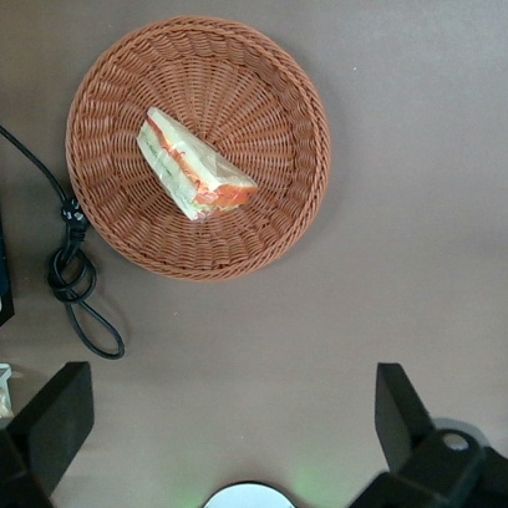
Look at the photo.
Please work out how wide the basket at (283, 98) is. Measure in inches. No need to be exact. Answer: Approx. 11 inches.
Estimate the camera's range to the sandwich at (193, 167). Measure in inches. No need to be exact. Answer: Approx. 19 inches.
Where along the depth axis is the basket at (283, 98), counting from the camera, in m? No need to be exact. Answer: Approx. 0.55 meters.
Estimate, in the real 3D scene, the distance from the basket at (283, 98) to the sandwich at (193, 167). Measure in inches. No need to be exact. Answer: Approx. 6 inches.
